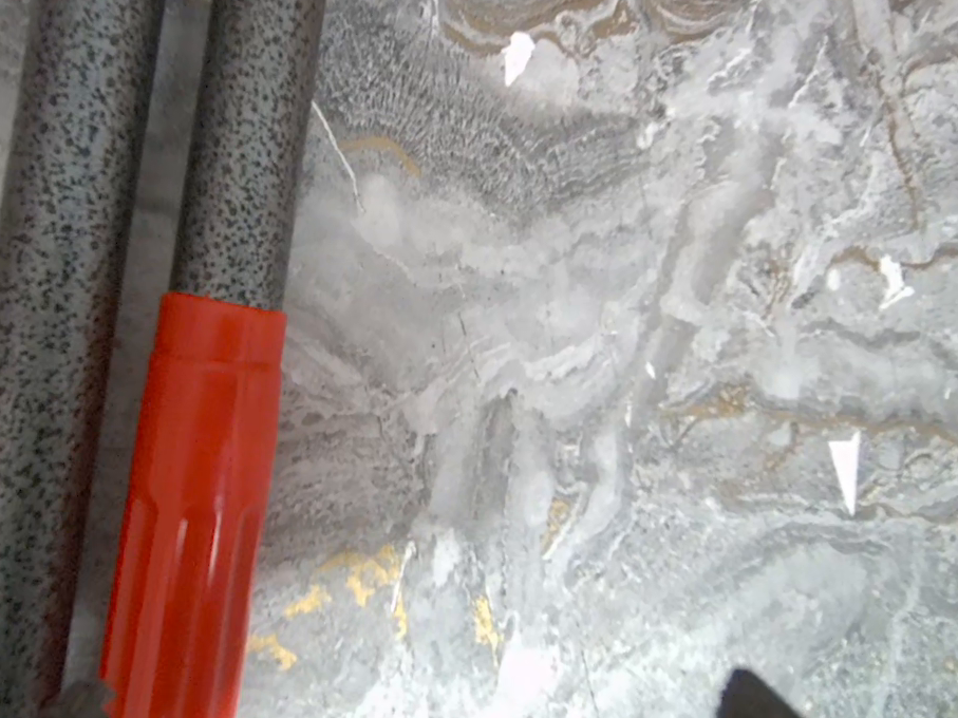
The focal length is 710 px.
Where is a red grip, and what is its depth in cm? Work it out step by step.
Pixel: (172, 655)
Edges: (111, 604), (246, 623)
Span in the image = √((246 - 111)² + (623 - 604)²) = 136 px
Actual span ≈ 2.4 cm
Depth = focal length × actual span / span in the image = 710 × 2.4 / 136 = 12.5 cm
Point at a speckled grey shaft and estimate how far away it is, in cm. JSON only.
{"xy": [236, 224], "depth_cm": 13.1}
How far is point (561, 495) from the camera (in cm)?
16.7
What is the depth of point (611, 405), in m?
0.17
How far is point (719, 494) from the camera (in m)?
0.18
